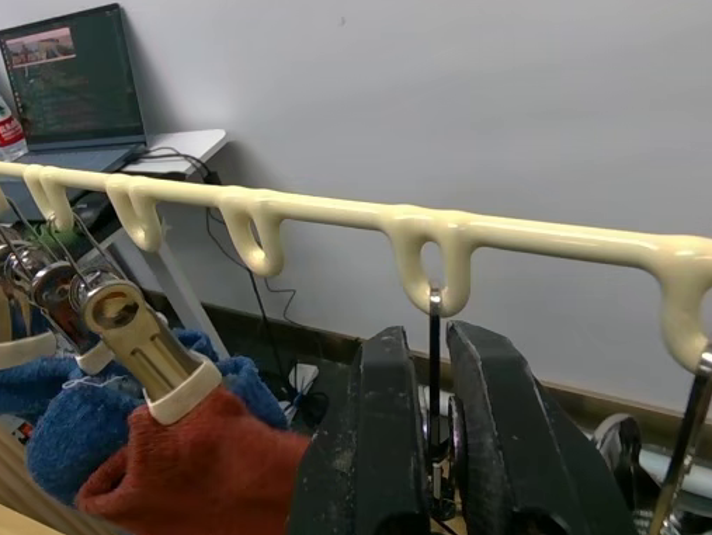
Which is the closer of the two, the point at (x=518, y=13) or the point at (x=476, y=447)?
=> The point at (x=476, y=447)
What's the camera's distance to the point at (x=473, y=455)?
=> 7.1 cm
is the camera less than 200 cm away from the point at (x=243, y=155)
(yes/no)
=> Yes
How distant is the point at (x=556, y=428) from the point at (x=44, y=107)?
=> 132.5 cm
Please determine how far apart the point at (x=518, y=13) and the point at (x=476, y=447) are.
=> 68.5 cm
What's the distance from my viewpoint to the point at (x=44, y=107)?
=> 115.7 cm
